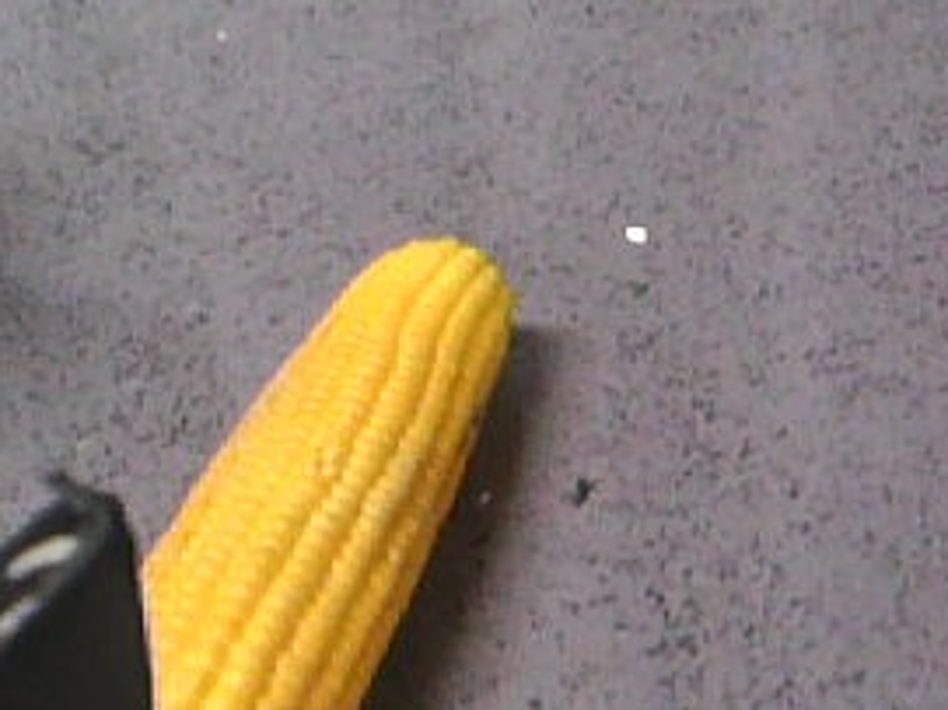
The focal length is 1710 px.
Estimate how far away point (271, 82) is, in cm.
54.9
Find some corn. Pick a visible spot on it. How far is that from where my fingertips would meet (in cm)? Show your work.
Where the fingertips would meet: pixel (632, 596), depth ≈ 11.7 cm
Corn: pixel (285, 568), depth ≈ 32.3 cm
Ahead = object depth − fingertip depth = 32.3 − 11.7 = 20.6 cm
Right of the fingertips ≈ -6.4 cm
Down from the fingertips ≈ 5.0 cm
Straight-line distance = √(ahead² + right² + down²) = √(20.6² + (-6.4)² + 5.0²) = 22.1 cm
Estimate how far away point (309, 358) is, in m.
0.374
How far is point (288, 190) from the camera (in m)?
0.500
